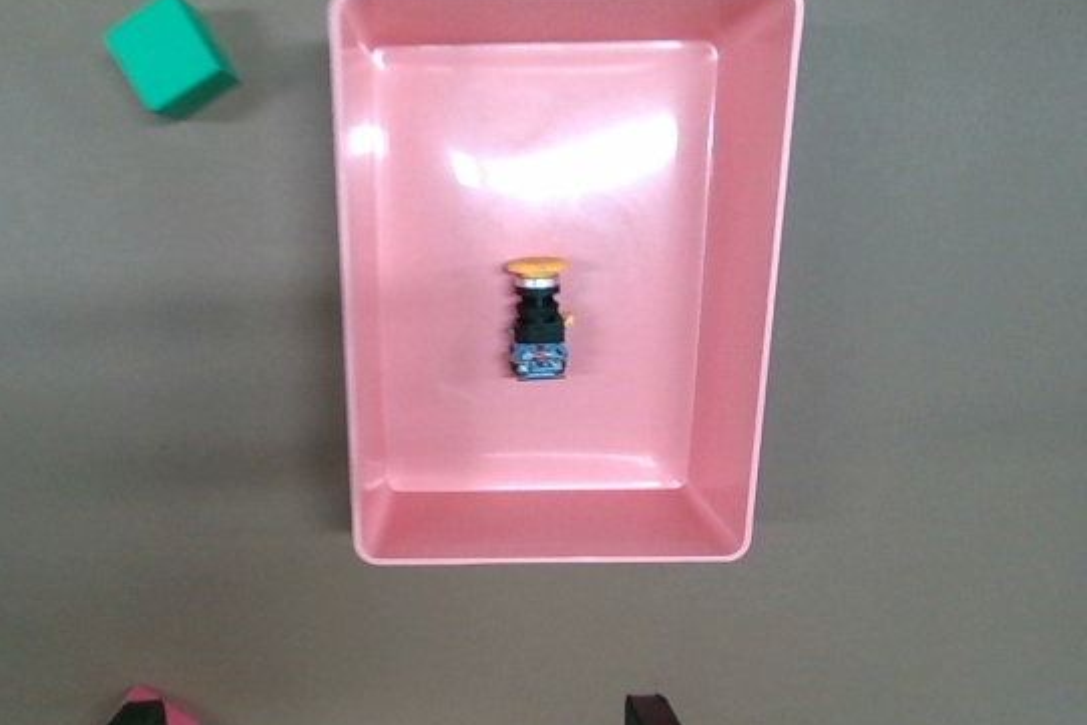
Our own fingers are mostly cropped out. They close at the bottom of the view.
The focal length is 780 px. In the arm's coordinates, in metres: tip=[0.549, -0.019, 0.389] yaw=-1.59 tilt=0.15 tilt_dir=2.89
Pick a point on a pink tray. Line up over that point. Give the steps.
Pink tray: pixel (593, 123)
Where the gripper would land: (447, 365)
Error right in the picture ≈ 0.096 m
Error up in the picture ≈ 0.157 m
Picture right, in the arm's axes = (cos(yaw), sin(yaw)) = (cos(-1.59), sin(-1.59)) = (-0.019, -1.000)
Picture up, in the arm's axes = (-sin(yaw), cos(yaw)) = (1.000, -0.019)
Move = error right · picture right + error up · picture up = 0.096 · (-0.019, -1.000) + 0.157 · (1.000, -0.019) = (0.155, -0.099) m
Goal = tip + move = (0.549, -0.019) + (0.155, -0.099) = (0.704, -0.118) m
Distance to move = √(0.155² + (-0.099)²) = 0.184 m
Lined up to begin with (within 0.02 m)? 0.184 ≥ 0.02, so no
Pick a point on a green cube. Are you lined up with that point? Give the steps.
Green cube: pixel (177, 71)
Where the gripper would land: (447, 365)
Error right in the picture ≈ -0.152 m
Error up in the picture ≈ 0.184 m
Picture right, in the arm's axes = (cos(yaw), sin(yaw)) = (cos(-1.59), sin(-1.59)) = (-0.019, -1.000)
Picture up, in the arm's axes = (-sin(yaw), cos(yaw)) = (1.000, -0.019)
Move = error right · picture right + error up · picture up = -0.152 · (-0.019, -1.000) + 0.184 · (1.000, -0.019) = (0.187, 0.149) m
Goal = tip + move = (0.549, -0.019) + (0.187, 0.149) = (0.736, 0.130) m
Distance to move = √(0.187² + 0.149²) = 0.239 m
Lined up (within 0.02 m)? 0.239 ≥ 0.02, so no
